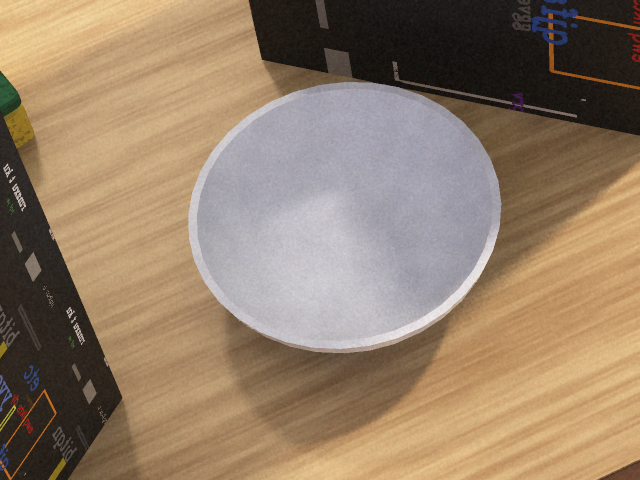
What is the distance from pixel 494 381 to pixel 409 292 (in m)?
0.044

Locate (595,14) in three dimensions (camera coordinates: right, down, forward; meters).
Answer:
(0.092, -0.075, 0.676)

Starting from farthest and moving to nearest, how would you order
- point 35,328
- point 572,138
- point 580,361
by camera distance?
point 572,138
point 580,361
point 35,328

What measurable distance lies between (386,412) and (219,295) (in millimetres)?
69

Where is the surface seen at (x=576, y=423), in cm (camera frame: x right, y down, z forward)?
(8.5, 6.1, 67.3)

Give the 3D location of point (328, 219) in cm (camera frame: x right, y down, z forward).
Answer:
(0.3, -0.7, 72.1)

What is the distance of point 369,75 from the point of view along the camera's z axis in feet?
2.462

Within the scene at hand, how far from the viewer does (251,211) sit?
2.357 feet

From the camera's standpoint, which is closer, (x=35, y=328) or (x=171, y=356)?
(x=35, y=328)

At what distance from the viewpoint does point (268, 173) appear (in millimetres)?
723

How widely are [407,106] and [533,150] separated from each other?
0.169 feet

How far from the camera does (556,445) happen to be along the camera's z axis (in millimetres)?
670

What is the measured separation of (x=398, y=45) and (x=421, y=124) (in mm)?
33

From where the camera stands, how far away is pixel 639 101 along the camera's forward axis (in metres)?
0.711

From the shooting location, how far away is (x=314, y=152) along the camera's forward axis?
727mm

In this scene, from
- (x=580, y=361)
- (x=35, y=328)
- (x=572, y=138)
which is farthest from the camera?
(x=572, y=138)

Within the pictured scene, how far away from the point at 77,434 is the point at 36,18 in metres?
0.191

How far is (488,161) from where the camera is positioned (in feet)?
2.275

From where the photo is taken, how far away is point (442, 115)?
0.705 meters

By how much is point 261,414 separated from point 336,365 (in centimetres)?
3.1

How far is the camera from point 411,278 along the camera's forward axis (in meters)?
0.704

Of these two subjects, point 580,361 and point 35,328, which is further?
point 580,361
